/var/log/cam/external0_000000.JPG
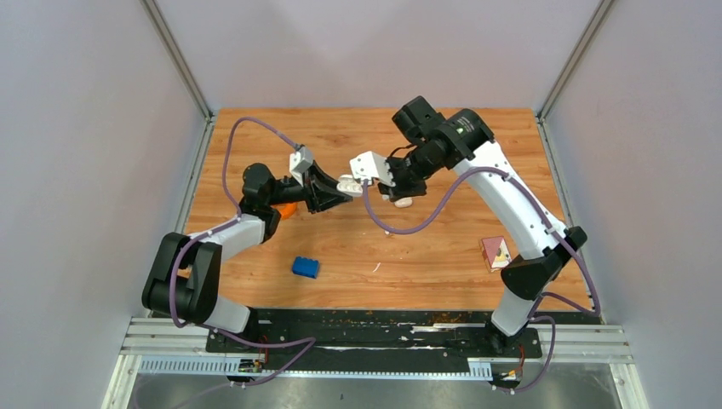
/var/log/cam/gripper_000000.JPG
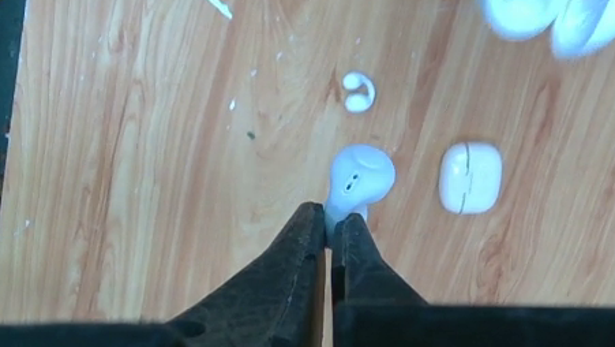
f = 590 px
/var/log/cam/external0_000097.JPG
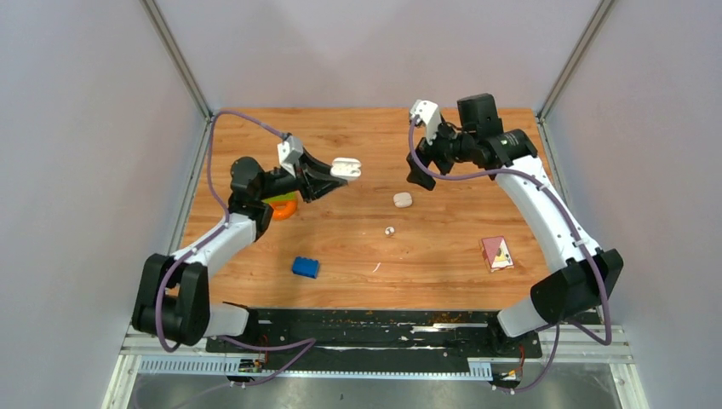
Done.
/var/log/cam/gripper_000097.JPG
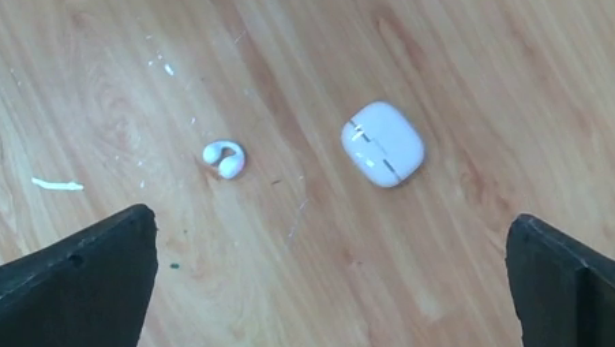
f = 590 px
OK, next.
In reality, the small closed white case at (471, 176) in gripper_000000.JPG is 4.5 cm wide.
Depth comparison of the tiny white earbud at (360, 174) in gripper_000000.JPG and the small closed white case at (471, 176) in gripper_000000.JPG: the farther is the small closed white case.
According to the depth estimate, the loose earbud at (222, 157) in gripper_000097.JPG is 39.7 cm from the camera.
